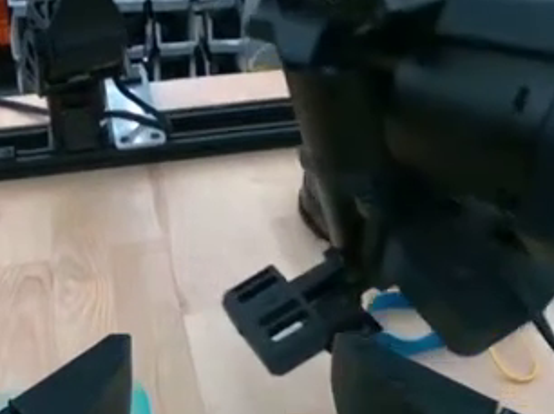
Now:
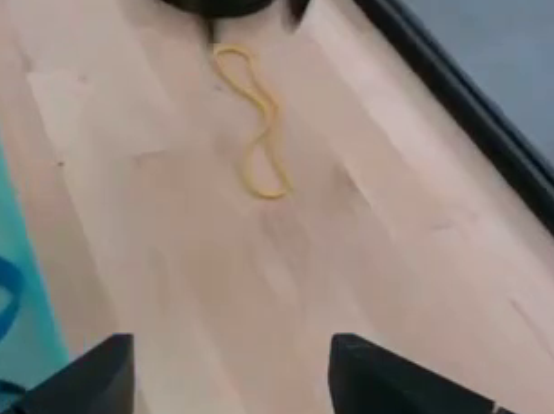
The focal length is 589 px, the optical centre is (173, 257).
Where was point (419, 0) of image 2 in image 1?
out of view
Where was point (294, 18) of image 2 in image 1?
hidden
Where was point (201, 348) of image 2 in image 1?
out of view
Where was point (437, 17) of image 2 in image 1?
out of view
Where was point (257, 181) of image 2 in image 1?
out of view
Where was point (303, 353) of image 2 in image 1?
out of view
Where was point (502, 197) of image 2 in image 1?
out of view
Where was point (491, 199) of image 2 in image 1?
out of view
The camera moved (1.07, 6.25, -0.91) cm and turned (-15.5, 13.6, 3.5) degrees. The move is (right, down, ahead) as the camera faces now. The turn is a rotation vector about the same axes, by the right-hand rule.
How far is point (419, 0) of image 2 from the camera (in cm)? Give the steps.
Match in image 1: out of view, so can't triangulate
Depth by eye ~ 205.9 cm
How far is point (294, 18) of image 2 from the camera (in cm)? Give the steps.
Match in image 1: hidden, so can't triangulate
Depth by eye ~ 30.9 cm
